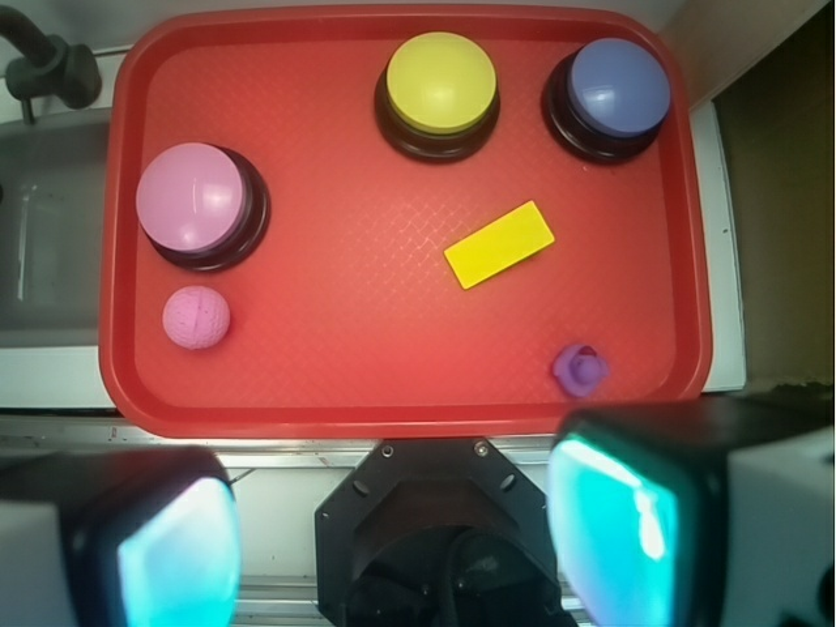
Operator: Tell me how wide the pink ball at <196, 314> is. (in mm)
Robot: 40 millimeters
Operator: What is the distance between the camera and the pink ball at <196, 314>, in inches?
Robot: 10.6 inches
